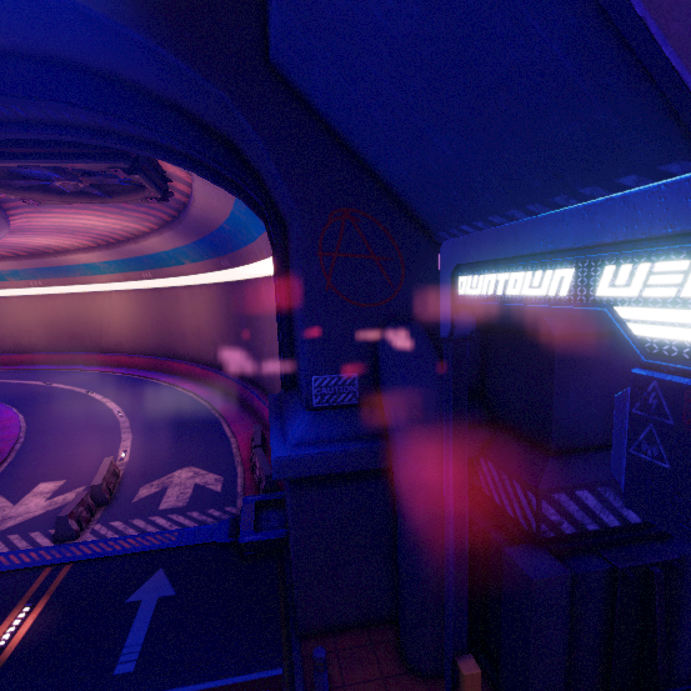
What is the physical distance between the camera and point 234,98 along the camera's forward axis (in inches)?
266

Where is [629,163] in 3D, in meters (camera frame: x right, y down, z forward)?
(2.46, -1.59, 3.60)

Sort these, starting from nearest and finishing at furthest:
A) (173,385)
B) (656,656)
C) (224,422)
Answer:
1. (656,656)
2. (224,422)
3. (173,385)

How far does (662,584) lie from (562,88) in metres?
6.82

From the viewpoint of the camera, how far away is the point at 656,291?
80.0 inches

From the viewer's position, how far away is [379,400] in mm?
8013

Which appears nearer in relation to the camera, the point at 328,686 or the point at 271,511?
the point at 328,686

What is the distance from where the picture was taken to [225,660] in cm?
761

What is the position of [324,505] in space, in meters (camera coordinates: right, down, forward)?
(-0.42, 3.06, 7.60)

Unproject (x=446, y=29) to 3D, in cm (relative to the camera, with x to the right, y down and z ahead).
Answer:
(93, -294, 378)

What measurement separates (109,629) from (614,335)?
11.4m

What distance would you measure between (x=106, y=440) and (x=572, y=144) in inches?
871

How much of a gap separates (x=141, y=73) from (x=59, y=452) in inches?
686

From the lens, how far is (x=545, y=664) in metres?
5.89

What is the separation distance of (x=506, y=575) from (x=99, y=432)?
21238 millimetres

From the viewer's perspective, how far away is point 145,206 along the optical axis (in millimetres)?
21848

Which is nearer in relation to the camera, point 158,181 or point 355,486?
point 355,486

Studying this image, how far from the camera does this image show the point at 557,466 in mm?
6426

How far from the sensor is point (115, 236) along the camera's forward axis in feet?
101

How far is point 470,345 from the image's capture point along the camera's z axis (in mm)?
8259

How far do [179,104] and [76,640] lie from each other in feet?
37.8

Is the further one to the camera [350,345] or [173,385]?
[173,385]

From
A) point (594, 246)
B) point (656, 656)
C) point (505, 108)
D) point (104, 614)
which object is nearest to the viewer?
point (594, 246)
